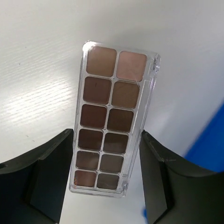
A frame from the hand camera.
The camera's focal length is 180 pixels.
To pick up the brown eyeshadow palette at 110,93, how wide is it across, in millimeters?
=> 53 mm
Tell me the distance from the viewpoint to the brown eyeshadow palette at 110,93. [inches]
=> 5 in
